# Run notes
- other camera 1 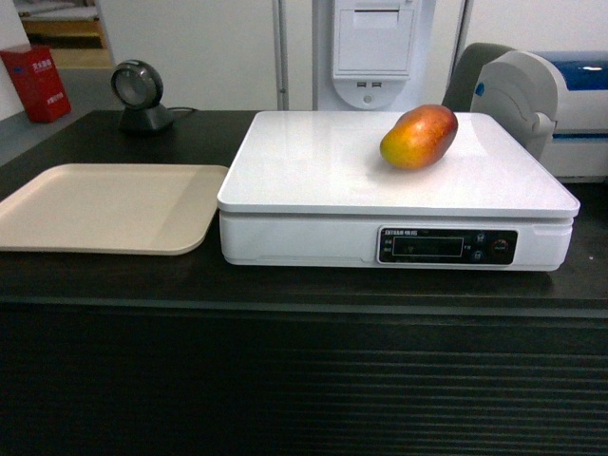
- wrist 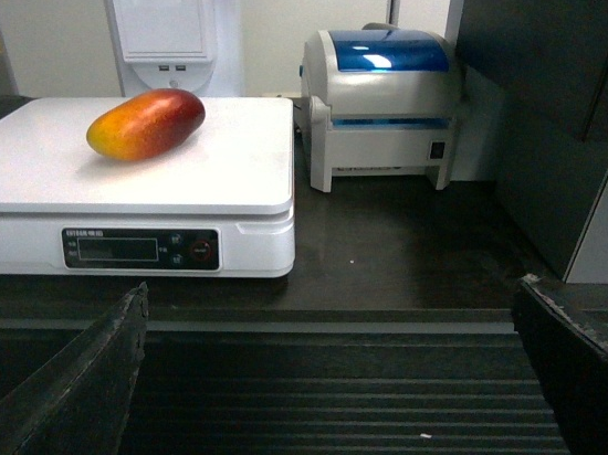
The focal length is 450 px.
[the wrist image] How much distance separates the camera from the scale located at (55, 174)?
41 cm
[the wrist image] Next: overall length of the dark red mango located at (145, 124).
12 cm
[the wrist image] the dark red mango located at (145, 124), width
6 cm
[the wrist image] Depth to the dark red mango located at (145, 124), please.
41 cm
